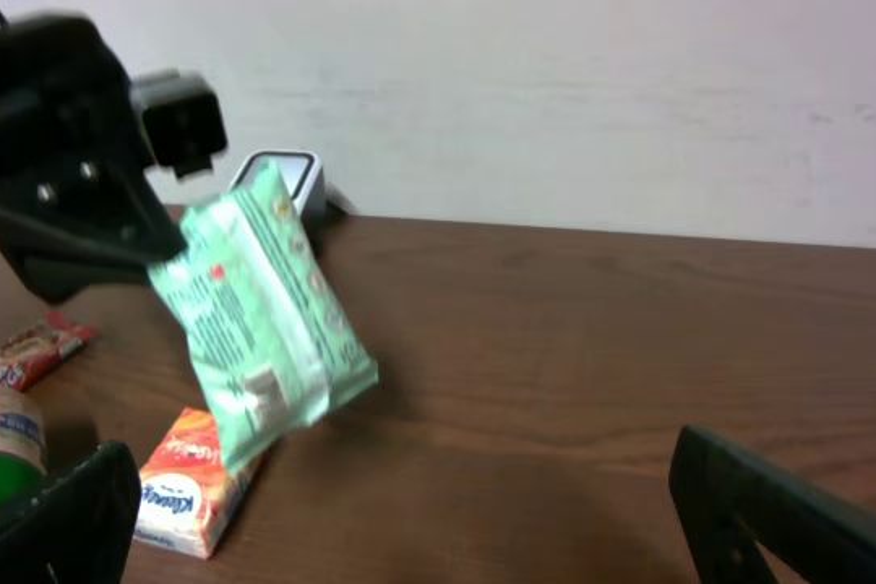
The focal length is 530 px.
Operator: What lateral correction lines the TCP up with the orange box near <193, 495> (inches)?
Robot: left 4.0 in
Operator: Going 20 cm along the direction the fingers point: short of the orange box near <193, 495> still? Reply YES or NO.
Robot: NO
